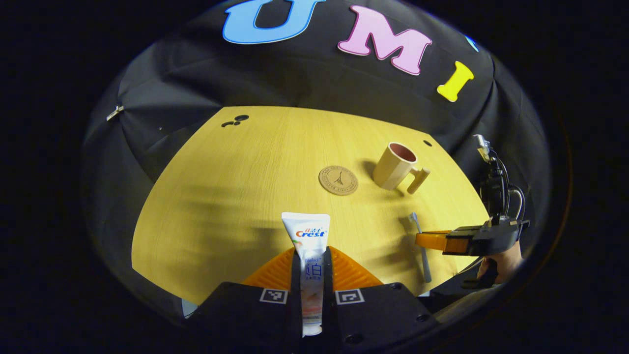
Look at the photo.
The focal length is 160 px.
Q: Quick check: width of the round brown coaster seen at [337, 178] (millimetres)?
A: The round brown coaster seen at [337, 178]: about 92 mm.
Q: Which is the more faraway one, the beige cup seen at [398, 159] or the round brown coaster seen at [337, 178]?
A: Farther: the round brown coaster
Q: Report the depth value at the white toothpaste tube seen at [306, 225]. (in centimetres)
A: Estimated at 12 cm.
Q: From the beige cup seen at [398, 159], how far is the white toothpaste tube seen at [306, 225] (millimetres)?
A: Roughly 275 mm.
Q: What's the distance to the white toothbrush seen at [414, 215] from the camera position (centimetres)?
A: That's 28 cm.
